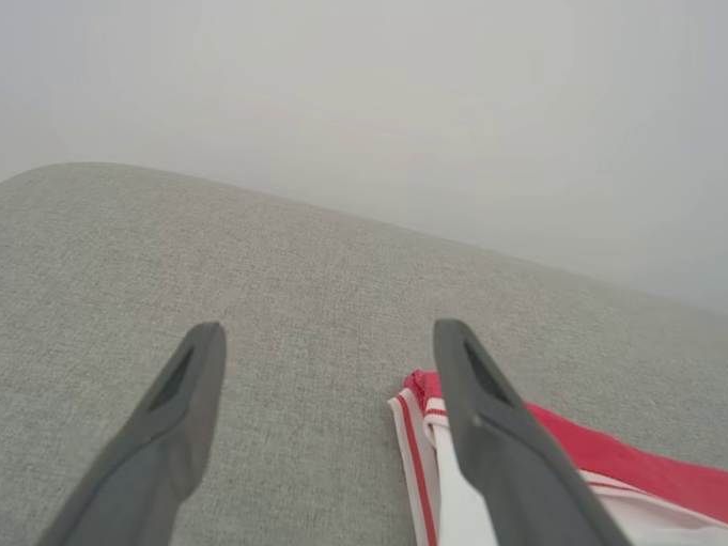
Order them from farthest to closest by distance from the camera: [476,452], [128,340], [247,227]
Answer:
[247,227] > [128,340] > [476,452]

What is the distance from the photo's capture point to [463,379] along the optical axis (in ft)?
0.28

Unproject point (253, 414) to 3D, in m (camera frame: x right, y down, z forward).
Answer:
(-0.048, 0.062, 0.230)

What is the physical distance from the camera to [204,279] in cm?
29.5

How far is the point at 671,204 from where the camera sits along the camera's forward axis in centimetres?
62.9

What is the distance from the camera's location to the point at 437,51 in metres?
0.53

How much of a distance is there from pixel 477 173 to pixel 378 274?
12.79 inches

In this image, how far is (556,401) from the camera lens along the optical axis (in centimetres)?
27.0

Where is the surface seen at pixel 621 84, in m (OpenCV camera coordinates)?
(0.267, -0.195, 0.549)

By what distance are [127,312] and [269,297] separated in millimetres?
74

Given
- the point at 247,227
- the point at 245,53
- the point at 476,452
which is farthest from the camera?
the point at 245,53

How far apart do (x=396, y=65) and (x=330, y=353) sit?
378mm

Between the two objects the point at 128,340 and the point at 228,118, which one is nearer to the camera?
the point at 128,340

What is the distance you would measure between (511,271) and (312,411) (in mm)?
188

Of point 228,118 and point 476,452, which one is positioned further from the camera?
point 228,118

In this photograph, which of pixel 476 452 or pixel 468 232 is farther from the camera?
pixel 468 232

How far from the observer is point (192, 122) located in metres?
0.58

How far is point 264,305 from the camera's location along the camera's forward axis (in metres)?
0.29

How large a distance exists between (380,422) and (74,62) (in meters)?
0.54

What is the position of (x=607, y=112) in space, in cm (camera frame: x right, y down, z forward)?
(26.0, -17.1, 56.7)

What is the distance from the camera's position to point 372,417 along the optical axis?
0.24m

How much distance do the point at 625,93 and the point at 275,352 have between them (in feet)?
1.60

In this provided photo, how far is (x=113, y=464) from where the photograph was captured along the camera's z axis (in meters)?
0.07
